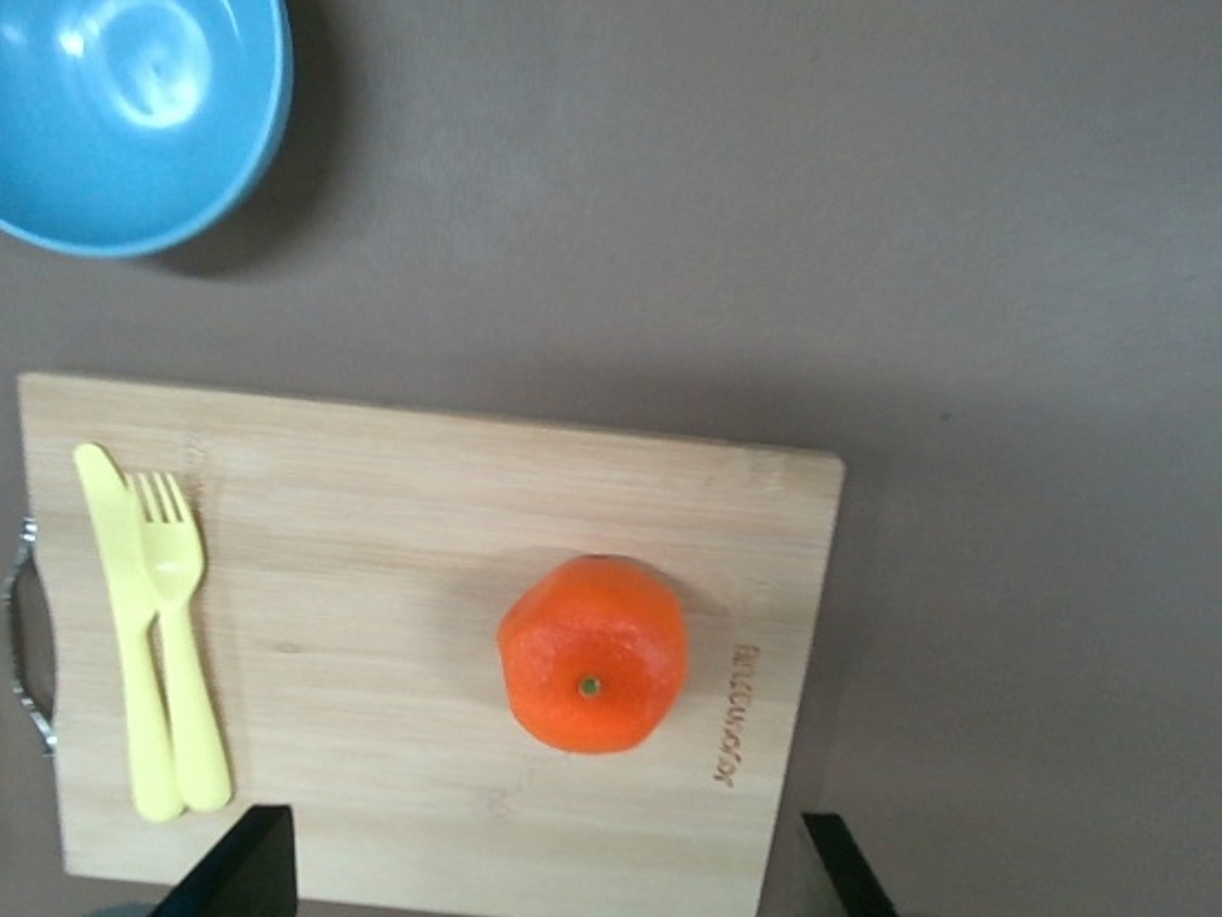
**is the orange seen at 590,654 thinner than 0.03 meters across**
No.

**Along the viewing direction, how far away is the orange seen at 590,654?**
~12.1 inches.

